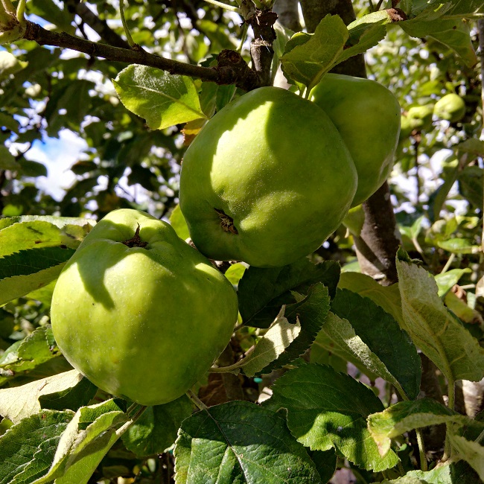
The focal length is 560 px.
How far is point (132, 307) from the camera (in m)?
0.221
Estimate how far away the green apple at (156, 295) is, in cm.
26.2
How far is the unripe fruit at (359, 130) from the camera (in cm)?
33.0
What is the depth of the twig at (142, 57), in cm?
32.3
